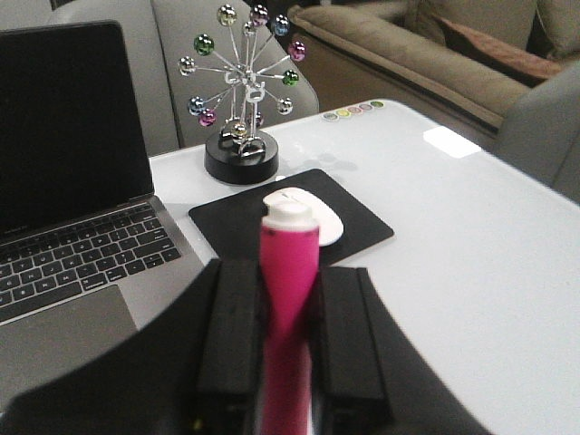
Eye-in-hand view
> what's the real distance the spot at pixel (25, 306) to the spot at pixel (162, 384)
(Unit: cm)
41.8cm
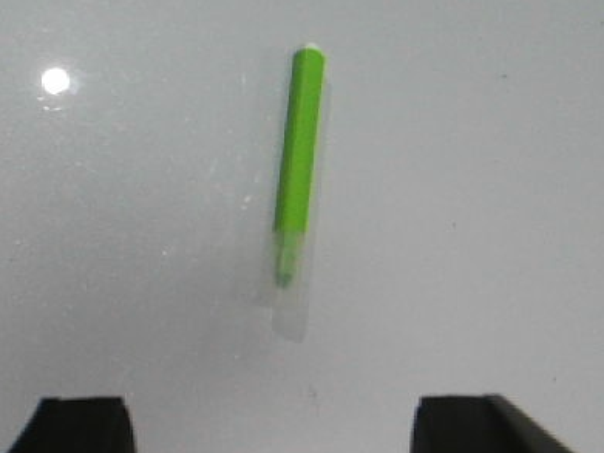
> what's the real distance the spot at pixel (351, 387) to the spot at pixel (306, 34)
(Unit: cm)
18.0cm
